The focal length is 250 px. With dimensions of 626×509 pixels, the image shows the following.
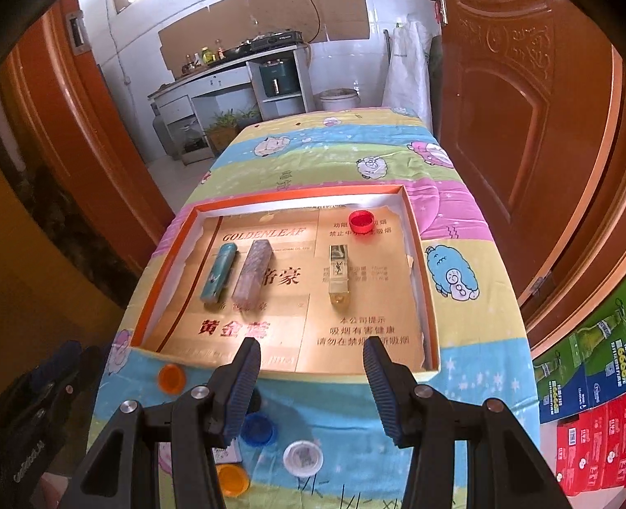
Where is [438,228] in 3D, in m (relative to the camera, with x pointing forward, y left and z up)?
(0.284, -0.154, 0.035)

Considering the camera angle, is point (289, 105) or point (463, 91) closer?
point (463, 91)

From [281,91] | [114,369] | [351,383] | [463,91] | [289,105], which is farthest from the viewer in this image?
[289,105]

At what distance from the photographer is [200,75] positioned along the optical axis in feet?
4.23

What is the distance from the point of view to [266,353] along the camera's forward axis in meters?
0.20

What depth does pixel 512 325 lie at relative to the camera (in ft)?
0.61

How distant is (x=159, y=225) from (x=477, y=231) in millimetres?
493

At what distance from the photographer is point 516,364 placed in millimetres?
160

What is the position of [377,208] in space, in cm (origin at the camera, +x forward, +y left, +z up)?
(31.4, -8.3, 6.0)

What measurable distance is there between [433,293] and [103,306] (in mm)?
432

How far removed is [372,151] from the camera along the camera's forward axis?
0.43m

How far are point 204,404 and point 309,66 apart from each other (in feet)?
7.09

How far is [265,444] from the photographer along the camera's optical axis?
0.16m

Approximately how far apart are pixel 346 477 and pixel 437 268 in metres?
0.22

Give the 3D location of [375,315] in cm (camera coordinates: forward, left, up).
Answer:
(21.7, -5.6, -5.4)

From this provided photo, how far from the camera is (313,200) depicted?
327 mm

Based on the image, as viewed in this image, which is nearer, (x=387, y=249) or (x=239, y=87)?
(x=387, y=249)

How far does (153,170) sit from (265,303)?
2.69 metres

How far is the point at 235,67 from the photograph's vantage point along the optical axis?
129.6 cm

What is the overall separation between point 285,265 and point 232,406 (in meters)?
0.21

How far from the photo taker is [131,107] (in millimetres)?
1820

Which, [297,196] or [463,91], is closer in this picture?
[297,196]

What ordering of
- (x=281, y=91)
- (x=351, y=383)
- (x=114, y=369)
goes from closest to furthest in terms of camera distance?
(x=351, y=383), (x=114, y=369), (x=281, y=91)
